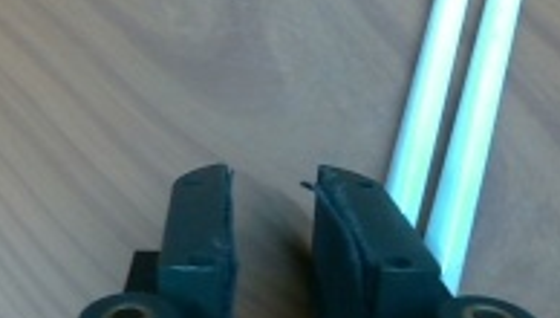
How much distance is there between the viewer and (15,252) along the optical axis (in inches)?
4.24

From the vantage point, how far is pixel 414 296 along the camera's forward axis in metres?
0.074

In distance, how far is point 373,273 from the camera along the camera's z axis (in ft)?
0.243

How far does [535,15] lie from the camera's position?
12.9 cm

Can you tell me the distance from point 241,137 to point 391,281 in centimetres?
5.2

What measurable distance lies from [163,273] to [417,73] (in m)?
0.072

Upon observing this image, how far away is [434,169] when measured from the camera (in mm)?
119

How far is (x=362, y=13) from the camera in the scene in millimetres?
126

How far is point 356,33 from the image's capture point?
0.409 ft

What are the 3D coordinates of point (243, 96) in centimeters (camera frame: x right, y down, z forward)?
(-0.7, -1.2, 11.9)

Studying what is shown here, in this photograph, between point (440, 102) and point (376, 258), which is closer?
point (376, 258)

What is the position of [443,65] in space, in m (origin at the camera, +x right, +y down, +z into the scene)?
(0.030, -0.018, 0.123)

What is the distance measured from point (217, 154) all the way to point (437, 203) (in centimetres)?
4.1

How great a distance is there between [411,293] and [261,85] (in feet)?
0.191

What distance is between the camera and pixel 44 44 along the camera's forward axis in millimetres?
119

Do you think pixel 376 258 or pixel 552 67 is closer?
pixel 376 258

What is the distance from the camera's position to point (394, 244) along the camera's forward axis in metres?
0.078

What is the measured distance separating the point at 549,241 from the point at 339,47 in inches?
2.06

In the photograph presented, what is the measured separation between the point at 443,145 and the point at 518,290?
29 mm

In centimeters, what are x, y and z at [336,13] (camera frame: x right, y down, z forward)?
(1.1, -2.8, 12.6)

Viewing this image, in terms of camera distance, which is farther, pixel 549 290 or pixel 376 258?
pixel 549 290
